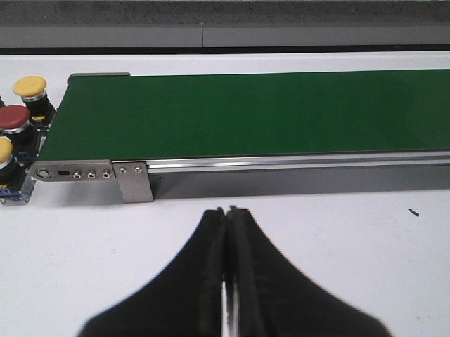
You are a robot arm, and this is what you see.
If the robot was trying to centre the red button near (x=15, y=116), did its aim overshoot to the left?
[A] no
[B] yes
A
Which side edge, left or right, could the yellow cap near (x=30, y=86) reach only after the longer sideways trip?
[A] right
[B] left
A
